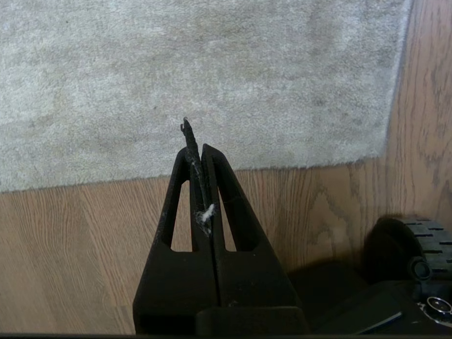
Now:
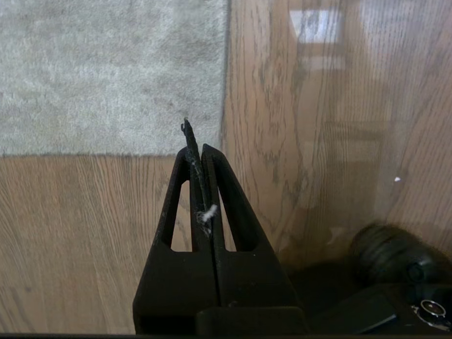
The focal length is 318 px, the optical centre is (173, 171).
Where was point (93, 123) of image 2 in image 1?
[259, 138]
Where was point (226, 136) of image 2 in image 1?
[388, 140]
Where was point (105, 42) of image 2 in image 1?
[279, 57]
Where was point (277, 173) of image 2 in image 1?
[438, 174]
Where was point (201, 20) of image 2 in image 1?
[385, 27]
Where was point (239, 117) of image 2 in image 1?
[405, 120]
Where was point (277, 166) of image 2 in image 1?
[439, 167]
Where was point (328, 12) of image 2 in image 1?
out of view
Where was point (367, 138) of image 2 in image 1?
out of view
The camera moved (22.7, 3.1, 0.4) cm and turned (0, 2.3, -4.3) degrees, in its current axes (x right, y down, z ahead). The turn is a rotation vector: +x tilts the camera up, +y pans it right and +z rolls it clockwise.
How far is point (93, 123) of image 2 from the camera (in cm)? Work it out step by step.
In image 1: (259, 138)
Lens distortion: small
With the camera's turn undone = (259, 138) rotated by (0, -2.3, 4.3) degrees = (248, 144)
Shift in x = 248 - 93 = 155 px
Pixels from centre = 248 - 173 = 75 px
Depth = (focal length · move right - pixels from centre · move ahead) / shift = (318 · 22.7 - 75 · 0.4) / 155 = (7218.6 - 30) / 155 = 7188.6 / 155 = 46.4 cm
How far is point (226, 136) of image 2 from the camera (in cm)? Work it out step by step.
In image 1: (388, 140)
Lens distortion: small
With the camera's turn undone = (388, 140) rotated by (0, -2.3, 4.3) degrees = (372, 156)
Shift in x = 372 - 226 = 146 px
Pixels from centre = 372 - 173 = 199 px
Depth = (focal length · move right - pixels from centre · move ahead) / shift = (318 · 22.7 - 199 · 0.4) / 146 = (7218.6 - 79.6) / 146 = 7139 / 146 = 48.9 cm
